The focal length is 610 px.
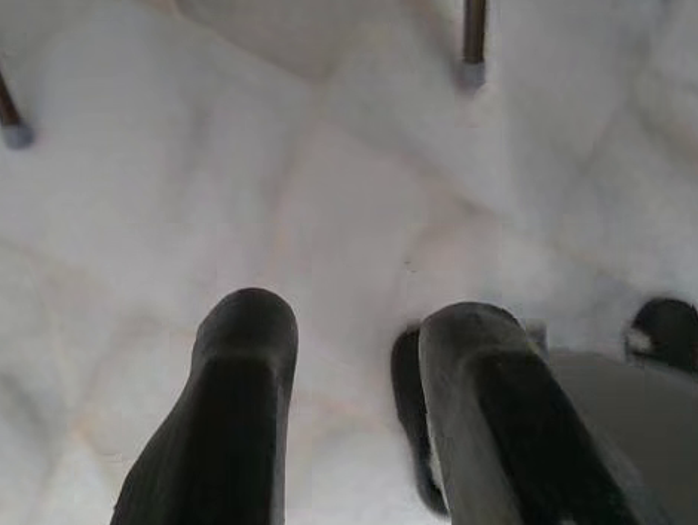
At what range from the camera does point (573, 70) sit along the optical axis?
0.628 m

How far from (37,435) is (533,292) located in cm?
52.8

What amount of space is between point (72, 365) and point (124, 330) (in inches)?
2.59

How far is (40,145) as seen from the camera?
2.005ft

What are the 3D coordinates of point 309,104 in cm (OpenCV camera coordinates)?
(-4.1, -15.8, 61.9)

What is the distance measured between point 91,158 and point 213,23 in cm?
18.5

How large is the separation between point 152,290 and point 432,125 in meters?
0.328

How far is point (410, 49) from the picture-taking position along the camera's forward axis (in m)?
0.624

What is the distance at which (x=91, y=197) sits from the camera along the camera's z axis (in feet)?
2.004

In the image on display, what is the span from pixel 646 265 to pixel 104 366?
0.558 metres

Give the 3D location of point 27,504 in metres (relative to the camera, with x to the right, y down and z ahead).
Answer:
(-0.334, 0.252, 0.603)

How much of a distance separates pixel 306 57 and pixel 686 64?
0.378 m

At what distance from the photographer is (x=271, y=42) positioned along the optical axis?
62.2cm

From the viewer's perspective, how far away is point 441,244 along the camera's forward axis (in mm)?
618

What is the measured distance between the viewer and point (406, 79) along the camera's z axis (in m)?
0.623

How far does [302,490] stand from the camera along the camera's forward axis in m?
0.608

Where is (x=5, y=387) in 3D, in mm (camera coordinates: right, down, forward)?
(-356, 129, 604)

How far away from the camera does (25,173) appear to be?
0.610 metres

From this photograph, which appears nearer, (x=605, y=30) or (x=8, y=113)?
(x=8, y=113)
